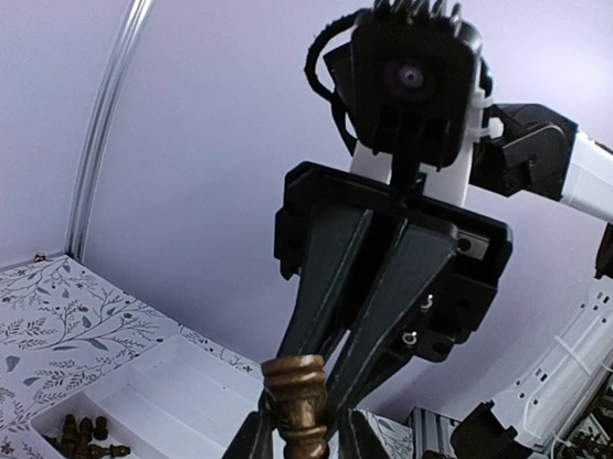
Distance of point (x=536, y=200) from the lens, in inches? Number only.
19.8

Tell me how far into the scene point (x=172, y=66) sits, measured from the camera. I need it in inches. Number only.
23.7

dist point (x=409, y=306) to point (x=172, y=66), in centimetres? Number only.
64.1

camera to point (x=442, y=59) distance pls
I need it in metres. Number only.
0.085

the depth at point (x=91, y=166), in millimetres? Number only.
648

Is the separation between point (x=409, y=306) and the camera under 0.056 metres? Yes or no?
no

